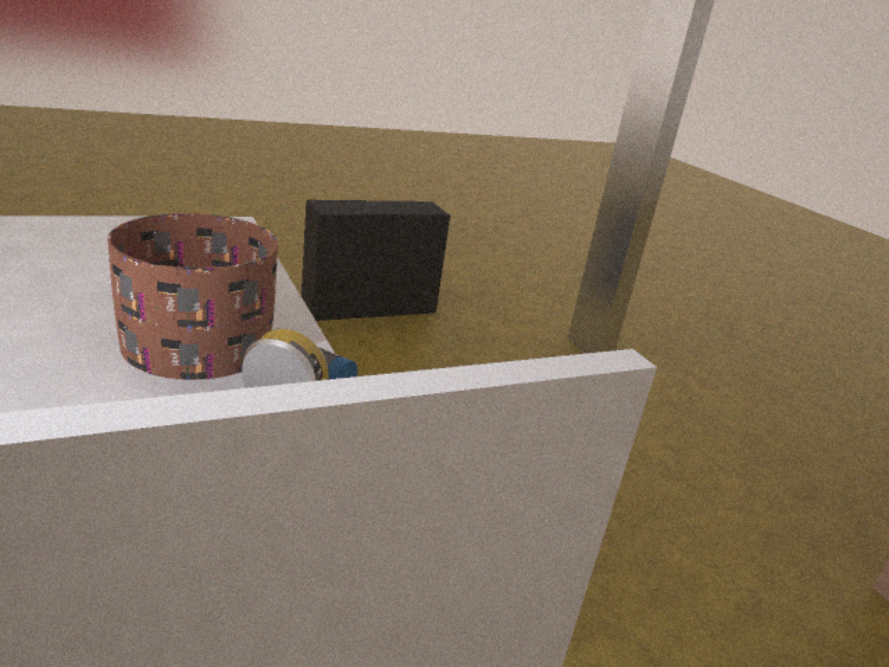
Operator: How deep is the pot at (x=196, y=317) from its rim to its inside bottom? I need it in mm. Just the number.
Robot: 124
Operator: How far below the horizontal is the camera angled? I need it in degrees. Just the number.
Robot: 26
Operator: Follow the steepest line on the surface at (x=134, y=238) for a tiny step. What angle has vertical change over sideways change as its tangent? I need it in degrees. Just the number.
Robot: 90
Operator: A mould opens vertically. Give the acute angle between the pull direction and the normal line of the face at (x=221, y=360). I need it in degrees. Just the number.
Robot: 87
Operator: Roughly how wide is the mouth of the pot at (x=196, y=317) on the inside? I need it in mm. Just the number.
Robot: 170
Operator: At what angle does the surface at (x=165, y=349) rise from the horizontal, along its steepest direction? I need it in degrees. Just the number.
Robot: 87
